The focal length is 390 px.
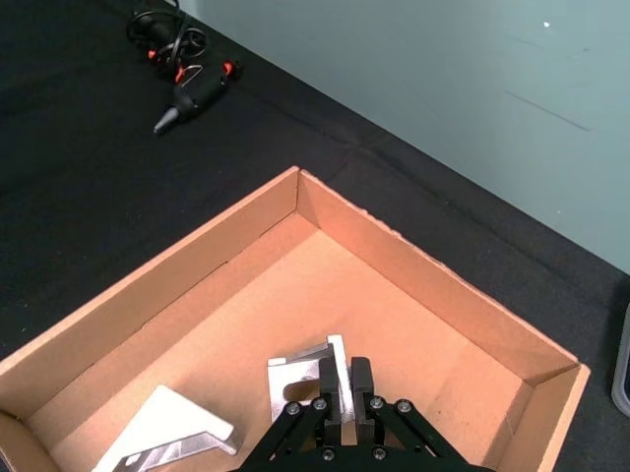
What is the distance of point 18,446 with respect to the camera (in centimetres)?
15.9

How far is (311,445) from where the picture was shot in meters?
0.126

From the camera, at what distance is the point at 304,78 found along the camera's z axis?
785mm

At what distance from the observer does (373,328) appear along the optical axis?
0.234 m

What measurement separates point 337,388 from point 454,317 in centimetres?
12.0

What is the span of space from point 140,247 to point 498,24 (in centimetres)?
50.6

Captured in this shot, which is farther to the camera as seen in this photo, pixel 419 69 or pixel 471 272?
pixel 419 69

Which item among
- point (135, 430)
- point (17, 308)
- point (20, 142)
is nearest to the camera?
point (135, 430)

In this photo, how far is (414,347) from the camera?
229 mm

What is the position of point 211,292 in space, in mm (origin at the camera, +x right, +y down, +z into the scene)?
(-63, 34, 236)

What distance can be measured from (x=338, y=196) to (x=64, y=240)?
7.09 inches

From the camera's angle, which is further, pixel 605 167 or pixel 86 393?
pixel 605 167

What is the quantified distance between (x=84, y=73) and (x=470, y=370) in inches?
16.31

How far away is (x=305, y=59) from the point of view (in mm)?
755

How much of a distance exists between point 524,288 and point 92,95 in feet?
1.280

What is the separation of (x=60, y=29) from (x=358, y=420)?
19.34 inches

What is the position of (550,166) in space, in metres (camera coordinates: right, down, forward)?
(0.334, -0.099, 0.543)

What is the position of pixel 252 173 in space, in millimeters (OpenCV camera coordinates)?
(-49, -50, 307)

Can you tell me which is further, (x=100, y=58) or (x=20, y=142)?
(x=100, y=58)

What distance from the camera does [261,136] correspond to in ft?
1.103

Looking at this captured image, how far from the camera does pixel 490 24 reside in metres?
0.496

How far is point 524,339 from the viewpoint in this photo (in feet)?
0.684

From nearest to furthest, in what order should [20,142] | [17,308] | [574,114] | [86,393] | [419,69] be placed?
1. [86,393]
2. [17,308]
3. [20,142]
4. [574,114]
5. [419,69]
